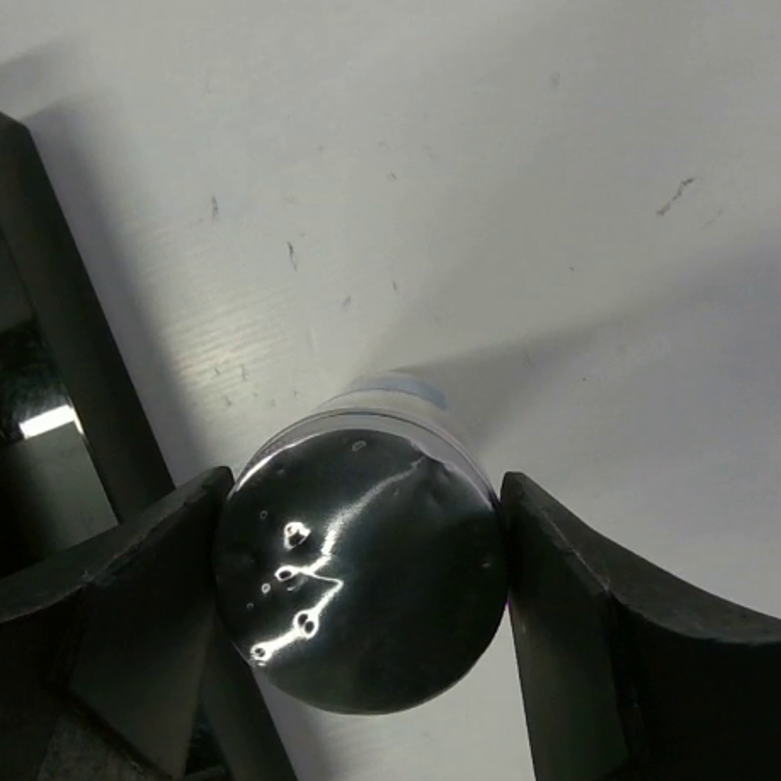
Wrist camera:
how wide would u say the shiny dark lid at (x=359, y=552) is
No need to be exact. approx. 5 cm
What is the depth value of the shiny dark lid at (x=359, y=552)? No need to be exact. approx. 12 cm
